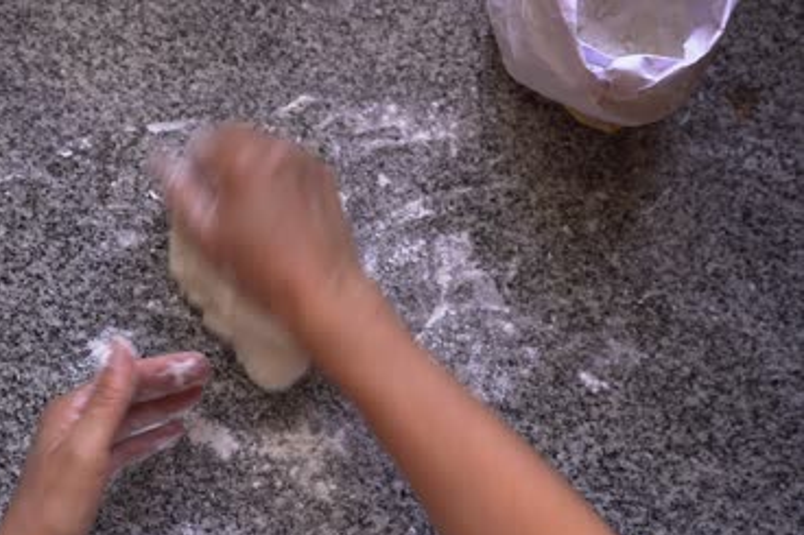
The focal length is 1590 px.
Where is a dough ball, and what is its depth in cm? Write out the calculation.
Position in the image: (237, 319)
Edges: (169, 234), (296, 381)
Size in pixels = sqrt((296 - 169)^2 + (381 - 234)^2) = 194 px
Actual size: about 11.5 cm
Depth = focal length * actual size / size in pixels = 1590 * 11.5 / 194 = 94.3 cm
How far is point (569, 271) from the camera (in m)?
0.992
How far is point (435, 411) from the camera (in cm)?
86.3
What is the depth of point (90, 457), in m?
0.899
